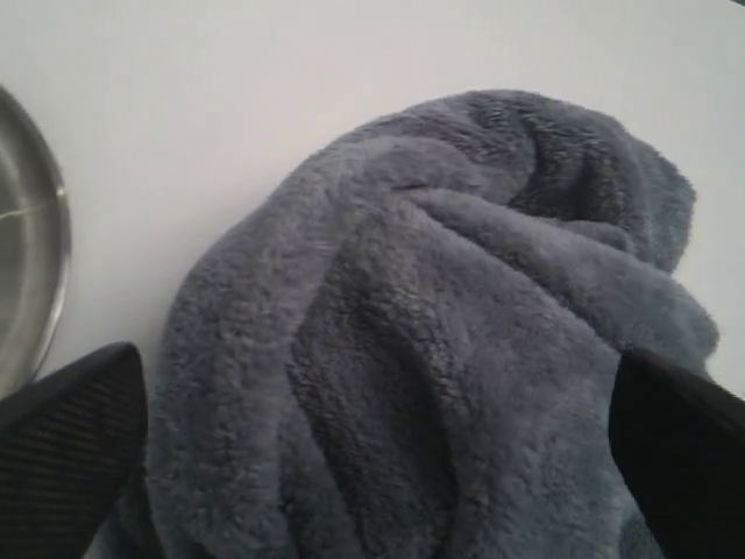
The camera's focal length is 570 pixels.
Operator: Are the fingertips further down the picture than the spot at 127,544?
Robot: nope
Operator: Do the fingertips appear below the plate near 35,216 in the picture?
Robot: yep
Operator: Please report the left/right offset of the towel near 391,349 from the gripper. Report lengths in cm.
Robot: right 0.5
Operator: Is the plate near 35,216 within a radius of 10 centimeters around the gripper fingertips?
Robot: nope
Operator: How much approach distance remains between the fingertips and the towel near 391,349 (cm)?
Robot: 4.6
